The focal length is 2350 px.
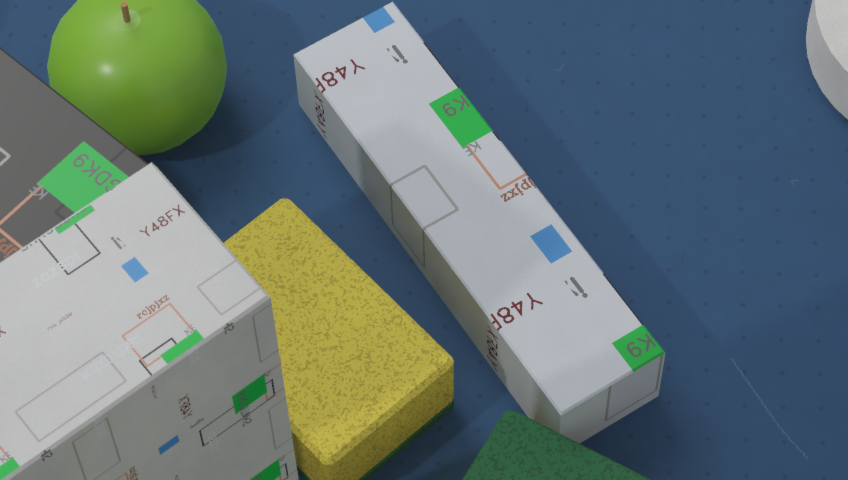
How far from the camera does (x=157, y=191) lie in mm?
590

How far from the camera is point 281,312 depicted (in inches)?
32.80

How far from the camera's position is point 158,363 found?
56.7 cm

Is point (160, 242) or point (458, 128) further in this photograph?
point (458, 128)

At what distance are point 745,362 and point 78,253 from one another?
0.350 metres

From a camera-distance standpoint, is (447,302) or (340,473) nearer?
(340,473)

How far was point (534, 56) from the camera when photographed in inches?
36.64

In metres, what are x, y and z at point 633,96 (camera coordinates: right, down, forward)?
(0.082, -0.056, 0.921)

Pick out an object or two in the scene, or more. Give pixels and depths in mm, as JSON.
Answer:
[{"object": "box", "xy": [478, 227], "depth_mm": 851}]

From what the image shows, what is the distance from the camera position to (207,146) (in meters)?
0.913

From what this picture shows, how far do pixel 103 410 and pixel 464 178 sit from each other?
32.0 centimetres

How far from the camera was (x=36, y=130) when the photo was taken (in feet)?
2.254

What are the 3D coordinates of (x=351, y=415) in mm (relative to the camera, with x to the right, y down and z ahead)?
(-25, 61, 813)

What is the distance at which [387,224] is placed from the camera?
0.893 m

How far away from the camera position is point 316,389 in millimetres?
818

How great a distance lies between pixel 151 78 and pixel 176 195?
280mm

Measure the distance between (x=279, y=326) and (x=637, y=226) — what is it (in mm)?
150

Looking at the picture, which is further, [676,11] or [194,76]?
[676,11]
